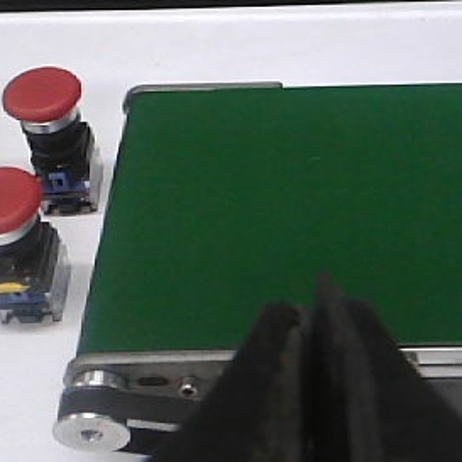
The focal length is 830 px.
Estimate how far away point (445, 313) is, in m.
0.321
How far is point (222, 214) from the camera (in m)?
0.360
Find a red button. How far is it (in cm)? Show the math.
Location: (41, 95)
Edge pixels: (4, 94), (80, 94)
Size in pixels = 80 - 4 = 76 px
Real size: about 3.7 cm
Distance = focal length * real size / size in pixels = 830 * 3.7 / 76 = 40.4 cm
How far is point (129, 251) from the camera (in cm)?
34.7
